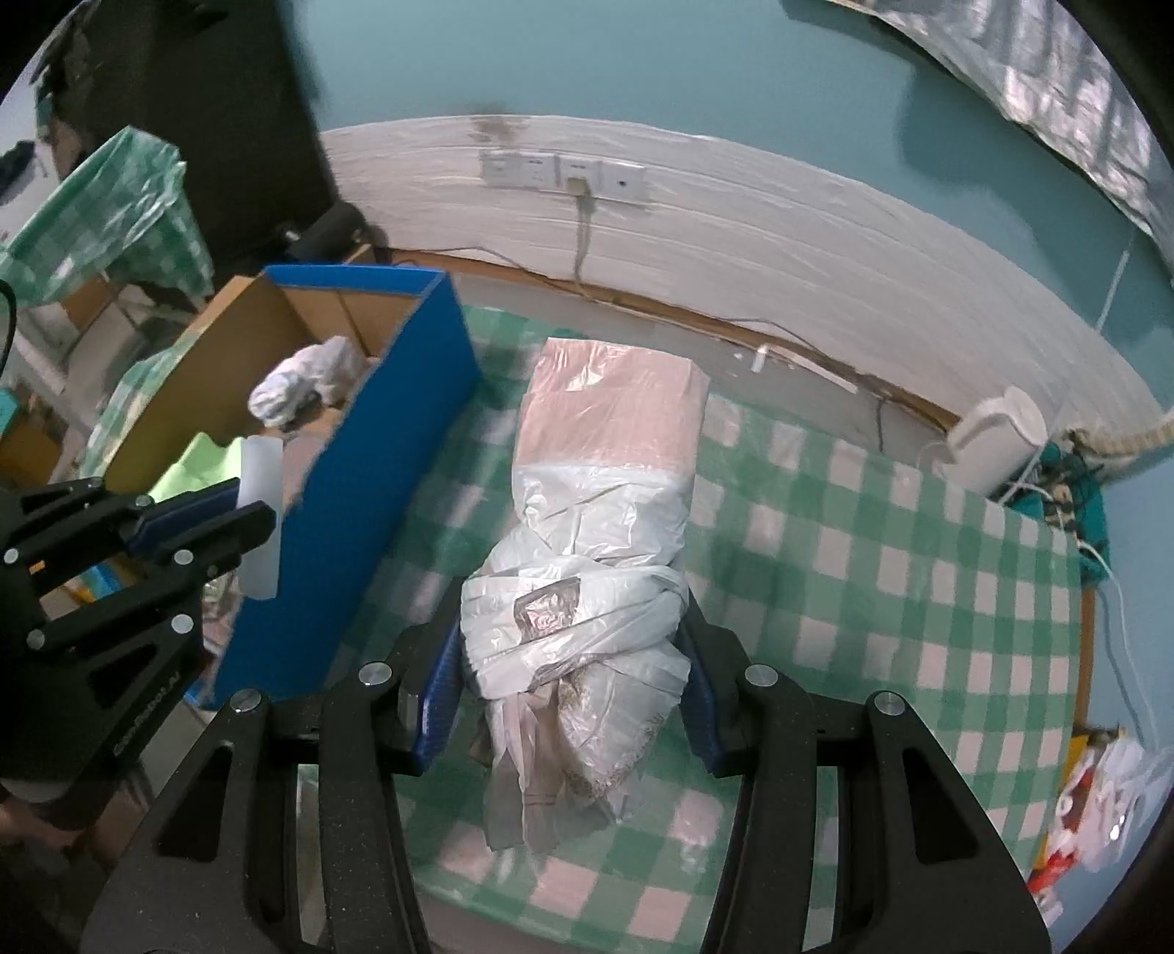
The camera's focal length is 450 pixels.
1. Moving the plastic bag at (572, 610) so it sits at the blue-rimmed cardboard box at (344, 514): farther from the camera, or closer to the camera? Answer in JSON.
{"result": "farther"}
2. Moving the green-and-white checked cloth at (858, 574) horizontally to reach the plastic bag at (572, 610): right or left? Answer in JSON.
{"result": "left"}
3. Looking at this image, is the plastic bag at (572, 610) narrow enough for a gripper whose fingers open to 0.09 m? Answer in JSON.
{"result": true}
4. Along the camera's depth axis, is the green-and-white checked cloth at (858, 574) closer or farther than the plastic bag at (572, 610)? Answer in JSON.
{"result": "farther"}
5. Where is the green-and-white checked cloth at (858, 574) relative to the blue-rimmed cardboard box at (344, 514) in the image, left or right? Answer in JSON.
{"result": "right"}
